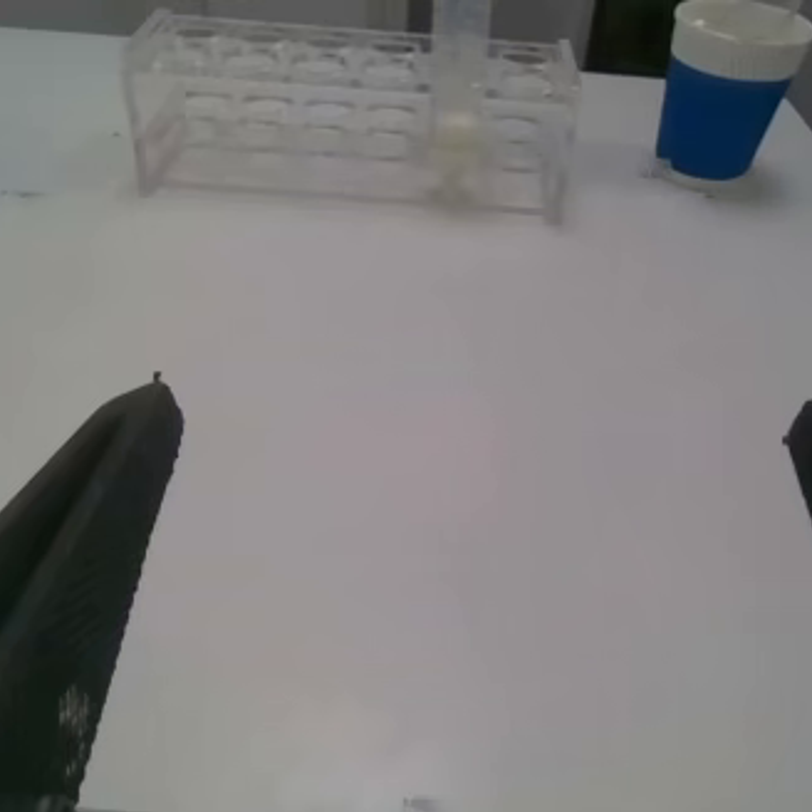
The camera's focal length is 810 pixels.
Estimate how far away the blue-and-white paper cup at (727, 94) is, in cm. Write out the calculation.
Actual size ≈ 6.2 cm
Endpoints: (668, 85), (778, 102)
Size in the image = √((778 − 668)² + (102 − 85)²) = 111 px
Depth = focal length × actual size ÷ size in the image = 810 × 6.2 ÷ 111 = 45.2 cm
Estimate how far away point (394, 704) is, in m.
0.239
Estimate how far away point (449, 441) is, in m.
0.319
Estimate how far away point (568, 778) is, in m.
0.226
